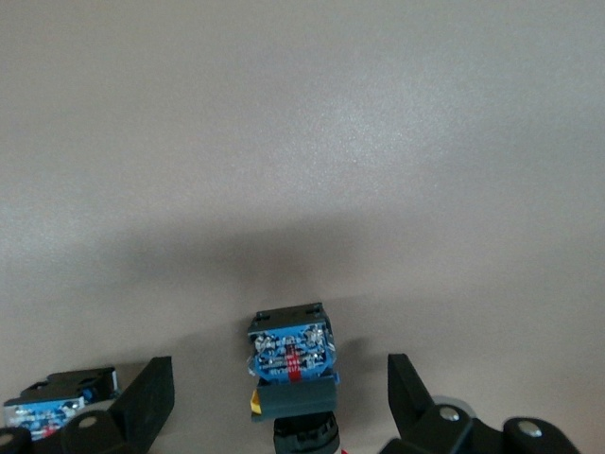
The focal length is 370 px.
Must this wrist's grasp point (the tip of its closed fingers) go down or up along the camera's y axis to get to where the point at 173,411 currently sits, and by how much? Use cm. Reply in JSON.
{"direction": "down", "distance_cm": 3.2}

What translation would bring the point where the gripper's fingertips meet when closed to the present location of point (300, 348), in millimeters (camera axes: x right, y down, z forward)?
(9, -9, -10)

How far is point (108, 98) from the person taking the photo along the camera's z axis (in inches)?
6.58

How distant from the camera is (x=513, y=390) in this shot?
0.18 m

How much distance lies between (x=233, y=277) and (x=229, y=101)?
8.2 centimetres

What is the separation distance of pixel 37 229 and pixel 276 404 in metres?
0.14

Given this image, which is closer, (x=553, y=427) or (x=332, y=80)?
(x=553, y=427)

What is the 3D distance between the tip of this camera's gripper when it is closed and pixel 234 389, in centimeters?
3.6

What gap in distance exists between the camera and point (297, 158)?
170 mm

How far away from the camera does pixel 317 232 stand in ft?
0.57

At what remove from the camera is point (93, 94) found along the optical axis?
0.17 m

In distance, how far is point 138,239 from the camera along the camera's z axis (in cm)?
17.3

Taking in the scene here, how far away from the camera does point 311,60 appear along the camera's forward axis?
6.52 inches

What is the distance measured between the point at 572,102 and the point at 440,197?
74 millimetres

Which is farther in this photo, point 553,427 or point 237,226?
point 237,226

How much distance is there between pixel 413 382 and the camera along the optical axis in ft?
0.41

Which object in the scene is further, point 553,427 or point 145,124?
point 145,124

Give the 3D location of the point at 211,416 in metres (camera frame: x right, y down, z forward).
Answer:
(-0.047, 0.094, 0.182)

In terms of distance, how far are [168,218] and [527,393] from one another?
0.644 ft

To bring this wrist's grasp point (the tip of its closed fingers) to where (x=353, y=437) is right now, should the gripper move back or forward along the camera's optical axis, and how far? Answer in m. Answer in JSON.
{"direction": "forward", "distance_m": 0.020}

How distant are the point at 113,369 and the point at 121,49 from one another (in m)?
0.15

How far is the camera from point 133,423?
4.54 inches

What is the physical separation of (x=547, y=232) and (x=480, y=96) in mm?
72

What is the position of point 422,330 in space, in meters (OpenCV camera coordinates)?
(0.057, 0.050, 0.178)

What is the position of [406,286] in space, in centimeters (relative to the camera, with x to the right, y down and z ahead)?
(4.9, 2.8, 17.6)
